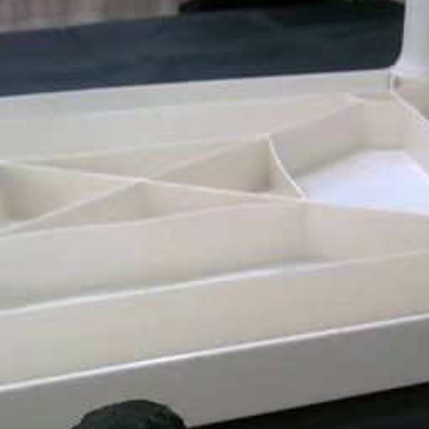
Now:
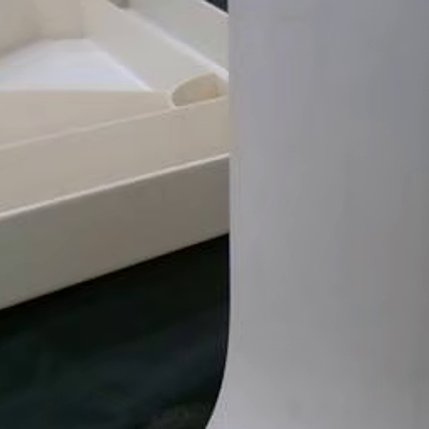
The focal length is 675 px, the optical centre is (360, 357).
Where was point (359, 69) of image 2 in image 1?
out of view
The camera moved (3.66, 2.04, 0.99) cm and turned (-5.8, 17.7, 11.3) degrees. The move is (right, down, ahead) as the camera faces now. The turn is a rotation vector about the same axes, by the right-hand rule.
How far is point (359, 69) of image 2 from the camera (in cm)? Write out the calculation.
In image 1: out of view, so can't triangulate
Depth ≈ 5.9 cm
